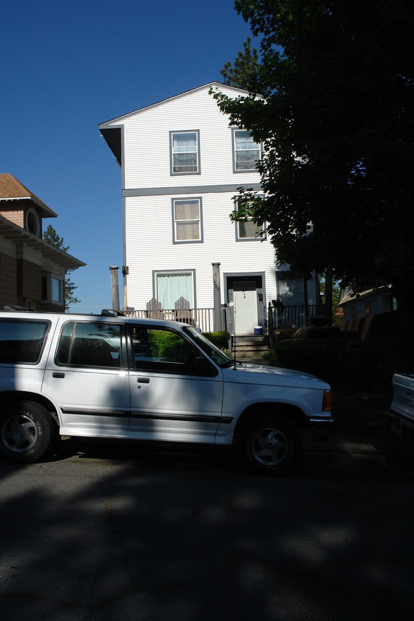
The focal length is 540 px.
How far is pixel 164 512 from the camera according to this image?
4867 millimetres

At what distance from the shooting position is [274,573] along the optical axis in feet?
12.1

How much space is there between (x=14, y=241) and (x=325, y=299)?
12716 millimetres

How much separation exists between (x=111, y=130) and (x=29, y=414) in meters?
18.7

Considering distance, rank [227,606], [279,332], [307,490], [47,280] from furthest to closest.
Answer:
[47,280] → [279,332] → [307,490] → [227,606]

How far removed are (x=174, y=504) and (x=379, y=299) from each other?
25.7 metres

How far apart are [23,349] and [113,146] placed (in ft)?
63.7

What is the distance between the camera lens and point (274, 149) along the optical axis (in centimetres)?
1155

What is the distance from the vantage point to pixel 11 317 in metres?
6.61

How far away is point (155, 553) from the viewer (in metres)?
3.97

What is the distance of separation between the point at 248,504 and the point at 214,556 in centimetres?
127

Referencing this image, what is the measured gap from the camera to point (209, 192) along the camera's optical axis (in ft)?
72.2

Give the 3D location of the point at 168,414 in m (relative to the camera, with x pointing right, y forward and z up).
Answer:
(-0.44, 6.20, -1.20)

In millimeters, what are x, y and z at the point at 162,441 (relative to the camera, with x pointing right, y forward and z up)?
(-510, 6211, -1503)

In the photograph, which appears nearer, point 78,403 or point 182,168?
point 78,403

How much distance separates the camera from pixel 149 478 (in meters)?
5.98

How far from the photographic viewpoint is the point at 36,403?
6.38 meters

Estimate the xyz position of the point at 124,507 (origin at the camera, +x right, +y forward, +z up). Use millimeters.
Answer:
(-759, 4961, -1816)

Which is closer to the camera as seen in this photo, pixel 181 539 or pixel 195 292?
pixel 181 539

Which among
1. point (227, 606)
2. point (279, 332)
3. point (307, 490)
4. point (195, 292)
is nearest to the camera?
point (227, 606)

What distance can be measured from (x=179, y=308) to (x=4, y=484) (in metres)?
15.2

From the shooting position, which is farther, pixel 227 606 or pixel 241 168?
pixel 241 168

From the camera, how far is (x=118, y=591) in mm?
3396
